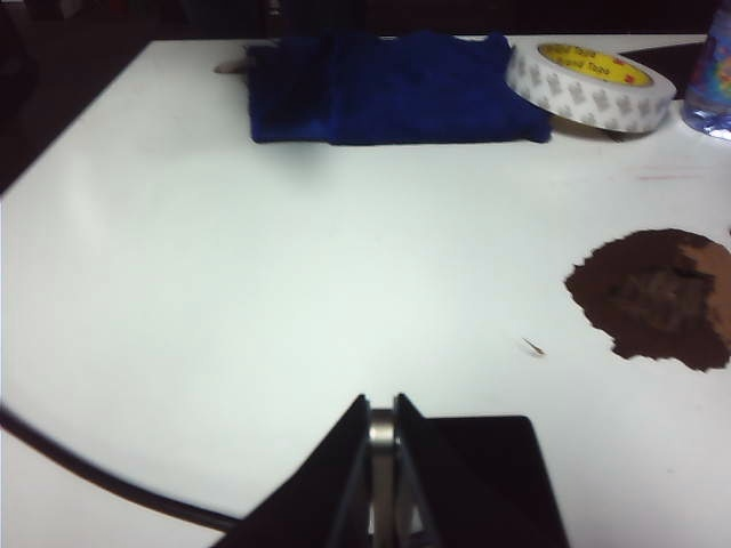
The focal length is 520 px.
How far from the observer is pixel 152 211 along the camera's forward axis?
298 millimetres

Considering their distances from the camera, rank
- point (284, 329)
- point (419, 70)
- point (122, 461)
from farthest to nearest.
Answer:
point (419, 70) > point (284, 329) > point (122, 461)

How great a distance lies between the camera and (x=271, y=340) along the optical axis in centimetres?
22.3

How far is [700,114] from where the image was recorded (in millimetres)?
377

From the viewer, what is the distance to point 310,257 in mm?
266

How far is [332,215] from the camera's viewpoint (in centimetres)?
29.4

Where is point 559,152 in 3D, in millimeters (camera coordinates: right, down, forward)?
(126, -81, 351)

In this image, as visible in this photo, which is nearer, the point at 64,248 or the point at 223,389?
the point at 223,389

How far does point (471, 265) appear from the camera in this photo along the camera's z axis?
26.5cm

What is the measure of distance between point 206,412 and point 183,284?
0.262ft

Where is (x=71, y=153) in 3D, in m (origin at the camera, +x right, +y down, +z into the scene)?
(-0.199, -0.079, 0.345)

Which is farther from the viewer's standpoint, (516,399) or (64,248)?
(64,248)

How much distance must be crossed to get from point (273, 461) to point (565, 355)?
0.130 metres

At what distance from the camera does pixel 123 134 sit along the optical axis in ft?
1.196

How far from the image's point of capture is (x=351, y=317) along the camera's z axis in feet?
0.768

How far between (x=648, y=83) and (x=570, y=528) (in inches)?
13.39

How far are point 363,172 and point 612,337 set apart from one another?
0.172 m

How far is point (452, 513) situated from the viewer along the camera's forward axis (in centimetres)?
6.2

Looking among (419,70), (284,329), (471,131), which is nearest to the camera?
(284,329)

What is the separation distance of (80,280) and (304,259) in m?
0.111

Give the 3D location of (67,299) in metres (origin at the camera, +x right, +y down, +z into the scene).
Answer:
(-0.145, 0.013, 0.249)

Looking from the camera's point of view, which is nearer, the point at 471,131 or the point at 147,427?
the point at 147,427

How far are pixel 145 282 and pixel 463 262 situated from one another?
0.521 feet
